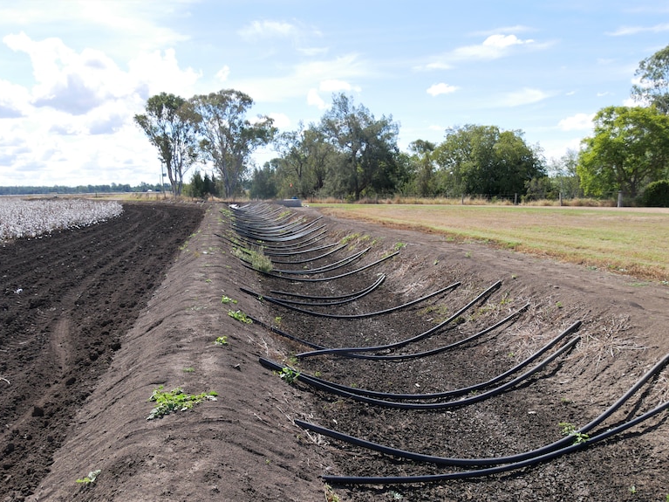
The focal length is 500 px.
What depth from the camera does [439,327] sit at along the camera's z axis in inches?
316

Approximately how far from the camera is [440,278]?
10038 millimetres

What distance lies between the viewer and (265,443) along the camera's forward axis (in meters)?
3.90

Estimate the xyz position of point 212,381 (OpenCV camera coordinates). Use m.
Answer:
(-1.16, 1.24, 4.69)

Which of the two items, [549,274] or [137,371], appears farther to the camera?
[549,274]

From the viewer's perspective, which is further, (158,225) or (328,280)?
(158,225)

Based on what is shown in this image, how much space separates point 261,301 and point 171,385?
4.65 meters

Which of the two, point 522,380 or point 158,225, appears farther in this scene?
point 158,225

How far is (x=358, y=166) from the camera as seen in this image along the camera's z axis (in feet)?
195

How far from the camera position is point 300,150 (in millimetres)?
74336

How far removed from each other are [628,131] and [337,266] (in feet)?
129

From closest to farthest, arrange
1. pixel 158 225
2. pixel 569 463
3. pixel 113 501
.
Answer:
pixel 113 501 < pixel 569 463 < pixel 158 225

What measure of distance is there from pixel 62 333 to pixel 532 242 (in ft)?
37.8

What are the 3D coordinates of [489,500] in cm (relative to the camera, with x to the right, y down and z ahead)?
(121, 194, 391)

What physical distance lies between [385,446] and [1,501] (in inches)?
120

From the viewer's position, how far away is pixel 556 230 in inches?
700

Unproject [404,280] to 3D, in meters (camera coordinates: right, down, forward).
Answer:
(1.54, 0.66, 11.08)

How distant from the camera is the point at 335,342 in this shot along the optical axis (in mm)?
7674

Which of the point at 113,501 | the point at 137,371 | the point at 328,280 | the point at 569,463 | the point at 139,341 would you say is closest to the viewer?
the point at 113,501

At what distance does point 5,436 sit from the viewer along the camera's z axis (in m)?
4.44

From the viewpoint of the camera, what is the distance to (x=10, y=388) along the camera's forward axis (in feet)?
17.6

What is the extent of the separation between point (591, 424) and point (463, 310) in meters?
3.73

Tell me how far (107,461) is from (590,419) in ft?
14.6
